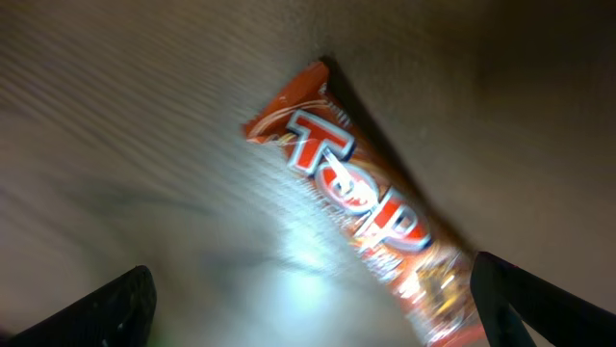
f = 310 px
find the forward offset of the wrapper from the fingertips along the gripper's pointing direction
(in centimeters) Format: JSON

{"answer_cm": 5.8}

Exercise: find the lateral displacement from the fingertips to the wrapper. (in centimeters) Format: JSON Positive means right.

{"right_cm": 5.8}

